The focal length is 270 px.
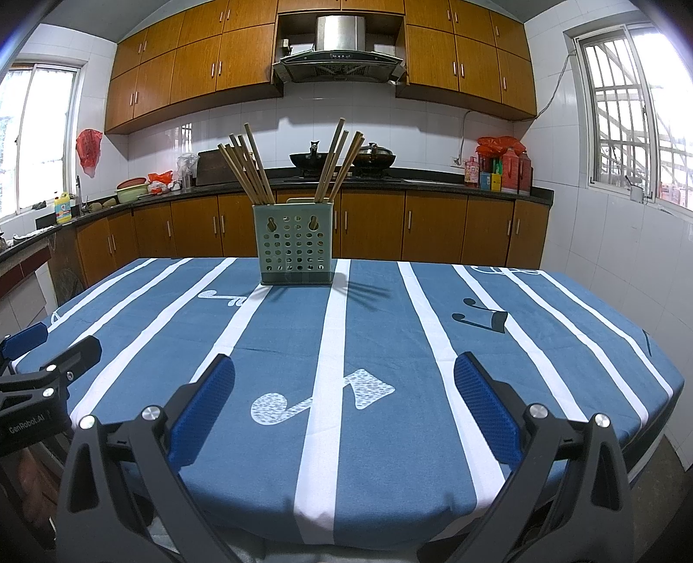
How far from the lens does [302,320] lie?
36.2cm

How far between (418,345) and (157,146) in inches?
105.84

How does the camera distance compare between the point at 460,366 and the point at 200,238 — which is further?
the point at 200,238

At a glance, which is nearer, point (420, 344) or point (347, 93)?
point (420, 344)

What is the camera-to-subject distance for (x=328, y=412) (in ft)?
0.712

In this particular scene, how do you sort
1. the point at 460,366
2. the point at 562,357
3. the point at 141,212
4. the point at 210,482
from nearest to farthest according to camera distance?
the point at 460,366
the point at 210,482
the point at 562,357
the point at 141,212

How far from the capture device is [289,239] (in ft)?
1.431

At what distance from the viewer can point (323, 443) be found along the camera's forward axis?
7.32 inches

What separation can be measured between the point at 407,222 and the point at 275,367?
4.780 ft

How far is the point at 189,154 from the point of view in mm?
1771

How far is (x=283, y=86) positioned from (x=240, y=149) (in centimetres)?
192.9

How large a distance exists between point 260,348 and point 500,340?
31.2cm

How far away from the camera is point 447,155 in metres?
1.928

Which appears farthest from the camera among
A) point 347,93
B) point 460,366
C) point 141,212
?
point 347,93

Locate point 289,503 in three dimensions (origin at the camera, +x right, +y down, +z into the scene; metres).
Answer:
(-0.039, 0.152, 0.132)

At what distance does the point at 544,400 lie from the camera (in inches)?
8.02

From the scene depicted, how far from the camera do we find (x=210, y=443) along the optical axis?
0.170 m

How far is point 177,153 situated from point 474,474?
104.05 inches

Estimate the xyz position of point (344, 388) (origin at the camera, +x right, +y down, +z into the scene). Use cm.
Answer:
(-0.2, 10.4, 24.6)

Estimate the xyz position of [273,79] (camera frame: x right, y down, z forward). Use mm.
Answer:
(-500, -1389, 1396)

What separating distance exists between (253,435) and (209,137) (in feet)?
7.749

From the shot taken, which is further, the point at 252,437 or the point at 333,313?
the point at 333,313

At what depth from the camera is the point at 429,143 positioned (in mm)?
1890
